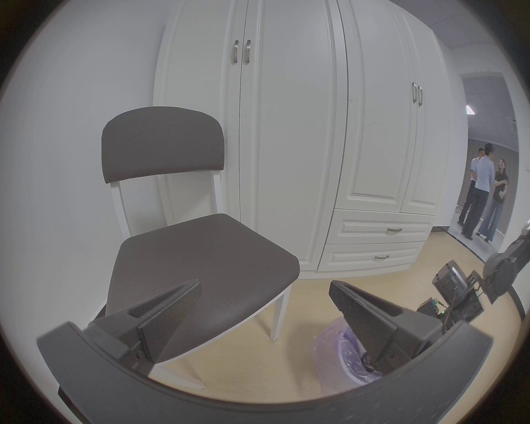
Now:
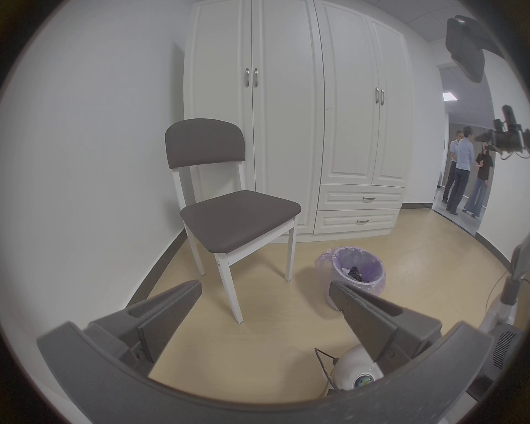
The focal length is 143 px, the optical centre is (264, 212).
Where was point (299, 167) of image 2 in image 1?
[305, 183]
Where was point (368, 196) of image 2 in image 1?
[394, 226]
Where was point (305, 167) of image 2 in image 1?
[315, 184]
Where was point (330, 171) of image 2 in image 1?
[350, 191]
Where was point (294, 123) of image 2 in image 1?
[301, 116]
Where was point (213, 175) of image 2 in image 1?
[184, 188]
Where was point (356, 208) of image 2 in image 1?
[376, 242]
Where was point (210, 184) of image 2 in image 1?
[181, 199]
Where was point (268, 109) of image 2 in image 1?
[262, 95]
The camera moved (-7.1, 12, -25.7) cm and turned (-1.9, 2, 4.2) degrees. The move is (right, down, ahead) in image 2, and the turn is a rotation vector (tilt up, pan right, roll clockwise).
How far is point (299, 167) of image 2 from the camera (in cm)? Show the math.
In image 1: (305, 183)
Lens distortion: small
With the camera's turn undone = (305, 183) rotated by (1.9, -2, -4.2) degrees = (298, 176)
Parallax in y = 176 - 167 = 9 px, too small to triangulate
Depth ≈ 80.0 cm
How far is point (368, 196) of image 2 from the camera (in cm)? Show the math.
In image 1: (394, 226)
Lens distortion: too large to triangulate
Depth ≈ 87.2 cm
